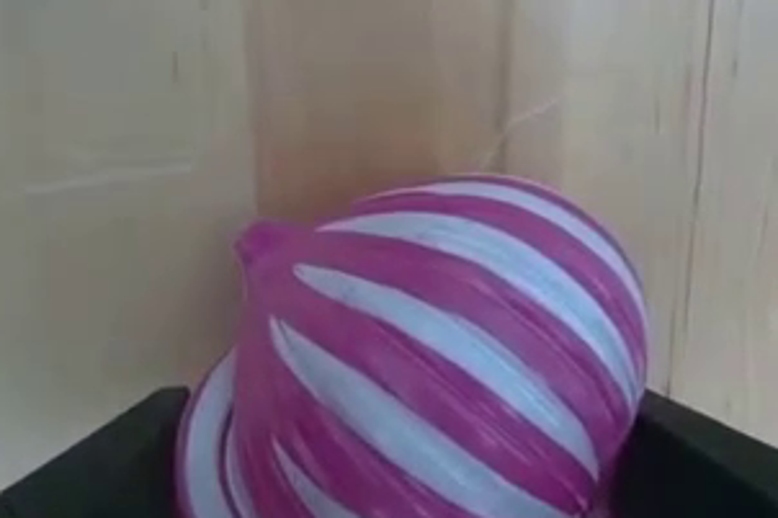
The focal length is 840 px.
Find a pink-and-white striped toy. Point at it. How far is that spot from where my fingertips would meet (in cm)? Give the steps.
Where the fingertips would meet: at (398, 417), depth ≈ 10.9 cm
Pink-and-white striped toy: at (413, 416), depth ≈ 7.9 cm
Ahead = object depth - fingertip depth = 7.9 - 10.9 = -3.0 cm
Right of the fingertips ≈ -0.2 cm
Down from the fingertips ≈ -0.5 cm
Straight-line distance = sqrt(ahead^2 + right^2 + down^2) = sqrt((-3.0)^2 + (-0.2)^2 + (-0.5)^2) = 3.0 cm
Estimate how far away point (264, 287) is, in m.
0.088
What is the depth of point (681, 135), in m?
0.123
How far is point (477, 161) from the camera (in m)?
0.118
